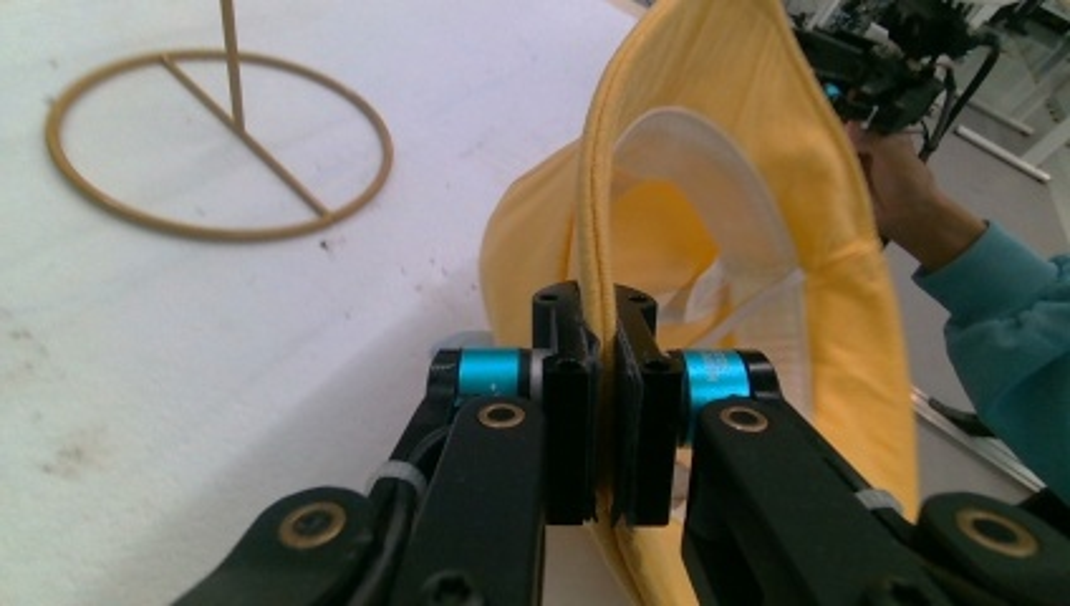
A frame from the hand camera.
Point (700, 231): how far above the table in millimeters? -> 73 millimeters
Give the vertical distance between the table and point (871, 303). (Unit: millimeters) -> 86 millimeters
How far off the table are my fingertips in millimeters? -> 120 millimeters
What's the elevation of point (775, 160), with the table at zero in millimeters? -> 110 millimeters
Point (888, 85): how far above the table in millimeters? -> 99 millimeters
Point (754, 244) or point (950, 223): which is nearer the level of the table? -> point (950, 223)
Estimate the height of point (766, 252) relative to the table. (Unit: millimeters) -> 79 millimeters
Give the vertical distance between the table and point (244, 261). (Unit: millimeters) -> 0 millimeters
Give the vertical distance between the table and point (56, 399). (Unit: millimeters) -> 0 millimeters
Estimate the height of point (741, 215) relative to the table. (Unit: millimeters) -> 88 millimeters
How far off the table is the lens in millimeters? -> 204 millimeters
